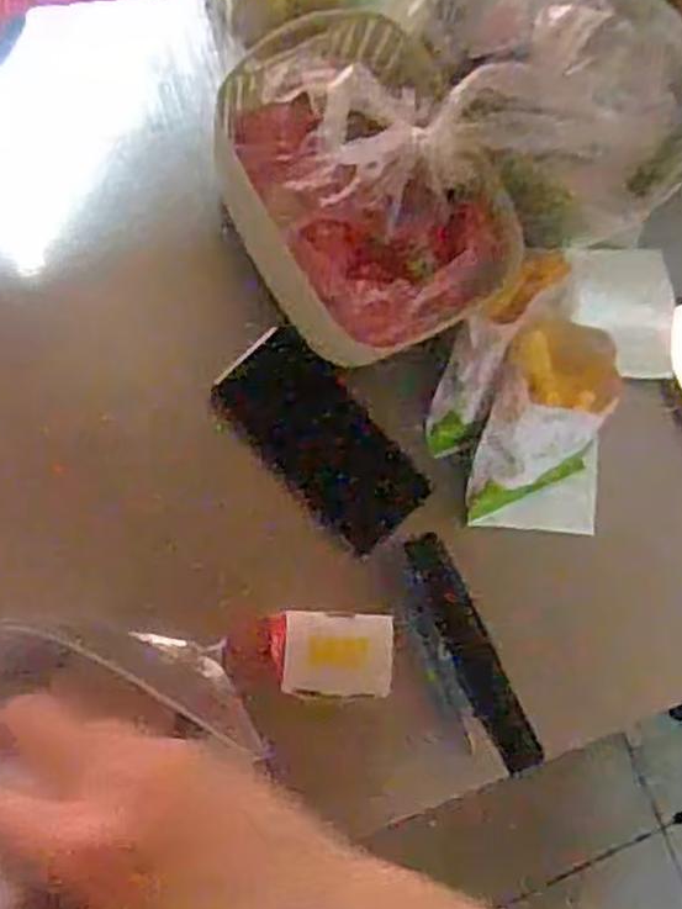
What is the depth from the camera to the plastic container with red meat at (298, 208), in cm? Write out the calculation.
Opposite edges: (266, 34), (438, 335)
Actual span parallel to the image plane ≈ 22.8 cm
Span in the image = √((438 − 266)² + (335 − 34)²) = 347 px
Focal length ≈ 960 px
Distance from the camera = focal length × actual span / span in the image = 960 × 22.8 / 347 = 63.1 cm
